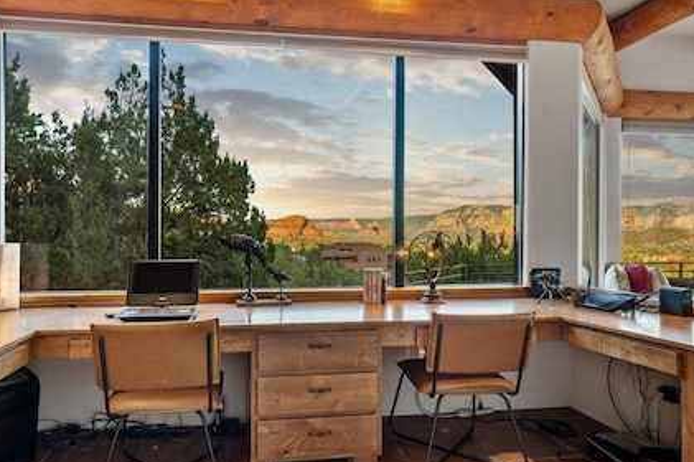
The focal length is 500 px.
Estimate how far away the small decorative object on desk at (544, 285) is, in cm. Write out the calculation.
Endpoints: (529, 288), (563, 288)
Actual span ≈ 21.5 cm
Span in the image = 563 - 529 = 34 px
Distance = focal length · actual span / span in the image = 500 · 21.5 / 34 = 316.2 cm
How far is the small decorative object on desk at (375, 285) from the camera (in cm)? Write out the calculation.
Endpoints: (375, 267), (375, 304)
Actual span ≈ 22.3 cm
Span in the image = 304 - 267 = 37 px
Distance = focal length · actual span / span in the image = 500 · 22.3 / 37 = 301.4 cm
